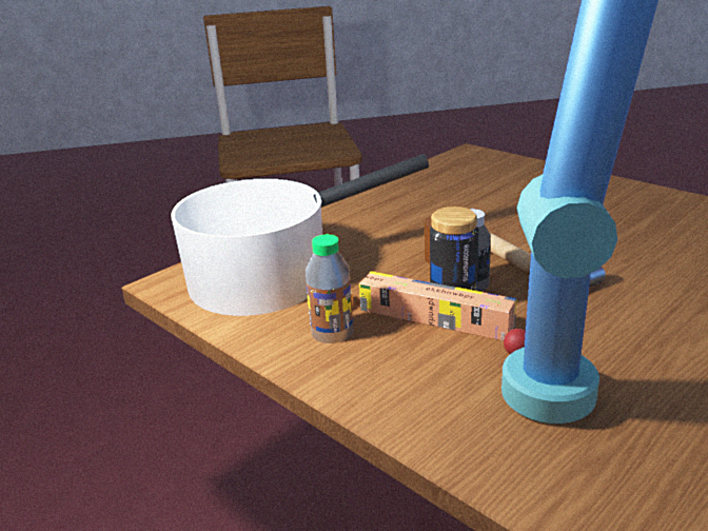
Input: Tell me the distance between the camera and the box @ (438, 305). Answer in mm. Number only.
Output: 834
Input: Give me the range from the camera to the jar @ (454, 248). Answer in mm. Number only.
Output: 834
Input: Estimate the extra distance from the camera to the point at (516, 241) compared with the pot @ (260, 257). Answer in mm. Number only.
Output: 187
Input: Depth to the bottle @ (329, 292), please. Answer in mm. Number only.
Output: 798
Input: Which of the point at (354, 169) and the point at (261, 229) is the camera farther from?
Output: point at (354, 169)
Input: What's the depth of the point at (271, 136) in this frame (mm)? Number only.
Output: 2337
